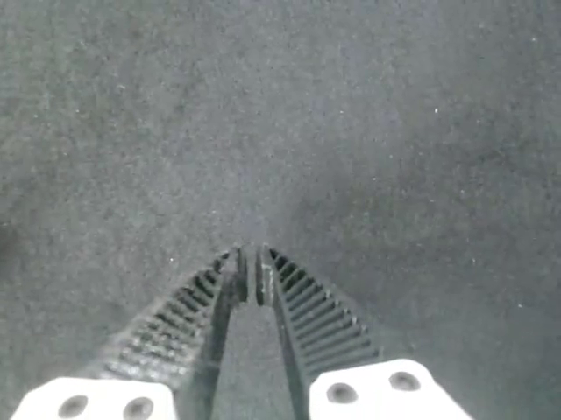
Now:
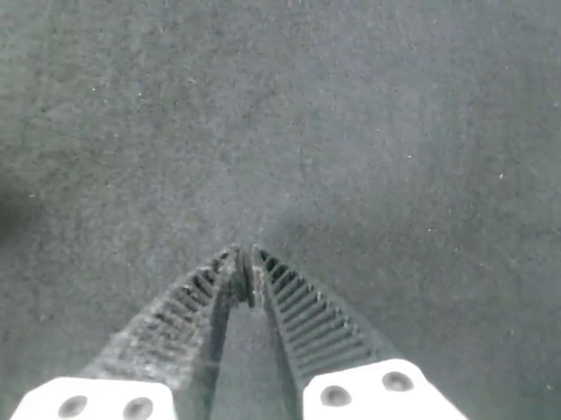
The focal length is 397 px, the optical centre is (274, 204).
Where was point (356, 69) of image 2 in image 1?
[273, 40]
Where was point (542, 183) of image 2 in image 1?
[477, 110]
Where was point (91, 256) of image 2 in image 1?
[68, 267]
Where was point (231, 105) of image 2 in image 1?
[163, 101]
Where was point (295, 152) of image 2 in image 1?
[231, 133]
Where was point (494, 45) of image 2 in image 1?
out of view
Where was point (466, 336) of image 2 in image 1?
[425, 272]
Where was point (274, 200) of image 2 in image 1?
[221, 182]
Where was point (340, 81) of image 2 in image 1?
[260, 55]
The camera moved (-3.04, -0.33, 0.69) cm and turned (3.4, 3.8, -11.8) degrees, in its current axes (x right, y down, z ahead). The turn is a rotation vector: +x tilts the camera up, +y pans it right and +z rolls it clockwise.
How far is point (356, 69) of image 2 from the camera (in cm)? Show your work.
In image 1: (273, 40)
Lens distortion: small
Without the rotation = (273, 40) rotated by (-3.4, -3.8, 11.8) degrees = (278, 67)
Parallax in x = 278 − 356 = -78 px
Pixels from centre = 278 − 274 = 4 px
Depth = (focal length × move right − pixels from centre × move ahead) ÷ parallax = (397 × (-3.04) − 4 × 0.69) ÷ (-78) = (-1206.88 − 2.76) ÷ (-78) = -1209.64 ÷ (-78) = 15.5 cm
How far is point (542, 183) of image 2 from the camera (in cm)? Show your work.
In image 1: (477, 110)
Lens distortion: small
Without the rotation = (477, 110) rotated by (-3.4, -3.8, 11.8) degrees = (455, 176)
Parallax in x = 455 − 542 = -87 px
Pixels from centre = 455 − 274 = 181 px
Depth = (focal length × move right − pixels from centre × move ahead) ÷ parallax = (397 × (-3.04) − 181 × 0.69) ÷ (-87) = (-1206.88 − 124.89) ÷ (-87) = -1331.77 ÷ (-87) = 15.3 cm
